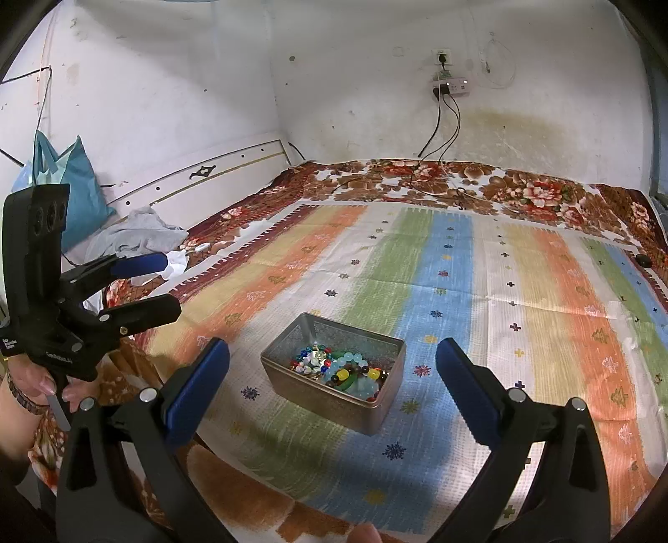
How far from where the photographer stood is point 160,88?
0.70 meters

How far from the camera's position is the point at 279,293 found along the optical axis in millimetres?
484

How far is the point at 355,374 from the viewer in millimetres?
291

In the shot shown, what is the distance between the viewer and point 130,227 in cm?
67.2

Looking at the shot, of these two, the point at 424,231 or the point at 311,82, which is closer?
the point at 424,231

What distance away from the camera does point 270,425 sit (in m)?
0.26

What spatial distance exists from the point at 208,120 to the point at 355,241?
98.3 cm

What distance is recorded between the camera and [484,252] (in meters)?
0.52

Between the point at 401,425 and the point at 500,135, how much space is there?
3.909ft

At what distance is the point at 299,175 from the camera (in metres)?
1.24

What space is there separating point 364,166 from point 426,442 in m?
1.23

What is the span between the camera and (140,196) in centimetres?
76.6

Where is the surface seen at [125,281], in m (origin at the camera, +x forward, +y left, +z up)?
(0.537, 0.576, -0.030)

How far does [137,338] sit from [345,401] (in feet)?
1.42

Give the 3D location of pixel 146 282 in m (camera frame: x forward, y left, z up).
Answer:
(0.536, 0.485, -0.029)

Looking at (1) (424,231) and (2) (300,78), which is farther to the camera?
(2) (300,78)

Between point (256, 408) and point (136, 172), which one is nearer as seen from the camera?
point (256, 408)

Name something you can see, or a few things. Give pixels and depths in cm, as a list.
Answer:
- bead jewelry (340, 370): 29.2 cm
- striped cloth (459, 272): 46.8 cm
- tin (330, 403): 23.4 cm
